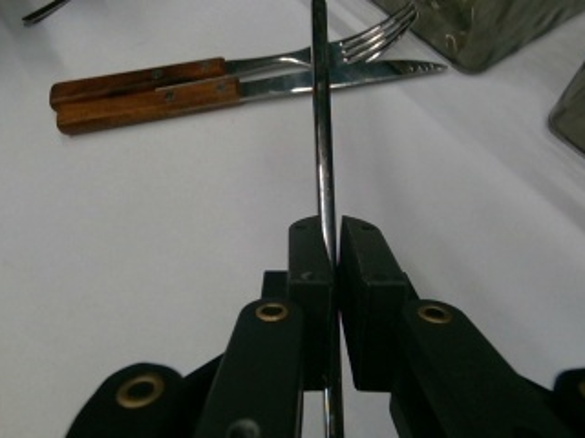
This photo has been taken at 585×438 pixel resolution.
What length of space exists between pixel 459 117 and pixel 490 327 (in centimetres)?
10.1

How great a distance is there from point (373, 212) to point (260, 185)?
5.3cm

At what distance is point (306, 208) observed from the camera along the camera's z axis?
0.579 feet

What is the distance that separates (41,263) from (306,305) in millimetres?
154

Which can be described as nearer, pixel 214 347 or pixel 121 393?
pixel 121 393

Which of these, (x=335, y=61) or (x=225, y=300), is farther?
(x=335, y=61)

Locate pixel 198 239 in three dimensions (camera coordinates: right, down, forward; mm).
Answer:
(-41, 9, 174)

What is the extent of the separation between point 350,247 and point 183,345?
9.5 centimetres

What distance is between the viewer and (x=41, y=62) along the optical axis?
0.805 feet

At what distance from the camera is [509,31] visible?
0.19m

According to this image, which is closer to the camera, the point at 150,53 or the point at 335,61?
the point at 335,61

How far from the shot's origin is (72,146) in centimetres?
20.9

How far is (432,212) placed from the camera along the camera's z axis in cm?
17.0

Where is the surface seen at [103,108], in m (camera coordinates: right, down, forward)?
(-0.099, -0.058, 0.206)

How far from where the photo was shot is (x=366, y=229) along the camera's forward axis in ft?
0.31

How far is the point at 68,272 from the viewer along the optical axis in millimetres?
173

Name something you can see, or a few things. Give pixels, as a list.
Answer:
- thin metal rod (320,117)

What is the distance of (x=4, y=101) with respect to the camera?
23.2 centimetres
